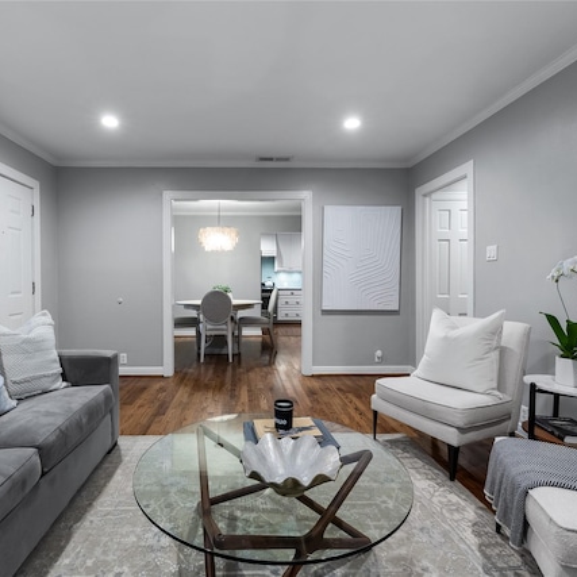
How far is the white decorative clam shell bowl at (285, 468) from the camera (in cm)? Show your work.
Edges: (240, 460), (342, 465)
Real size ≈ 34.9 cm
Apparent size = √((342 − 240)² + (465 − 460)²) = 102 px
Focal length ≈ 380 px
Depth = focal length × real size ÷ apparent size = 380 × 34.9 ÷ 102 = 130.0 cm
